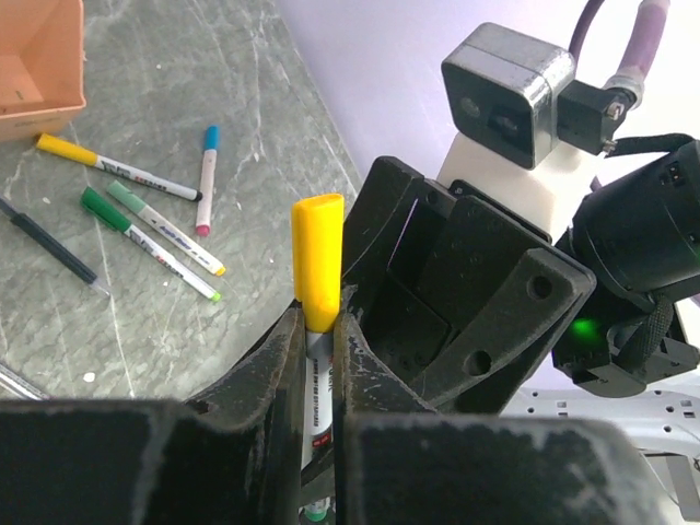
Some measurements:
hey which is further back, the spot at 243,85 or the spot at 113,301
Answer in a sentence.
Of the spot at 243,85 and the spot at 113,301, the more distant from the viewpoint is the spot at 243,85.

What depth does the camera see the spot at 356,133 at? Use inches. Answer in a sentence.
From the lens, the spot at 356,133 is about 29.6 inches away.

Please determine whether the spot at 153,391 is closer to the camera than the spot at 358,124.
yes

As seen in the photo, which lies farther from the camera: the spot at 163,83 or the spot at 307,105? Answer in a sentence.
For the spot at 163,83 versus the spot at 307,105, the deeper object is the spot at 307,105.

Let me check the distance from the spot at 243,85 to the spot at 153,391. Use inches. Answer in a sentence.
The vector from the spot at 243,85 to the spot at 153,391 has a length of 14.2 inches.

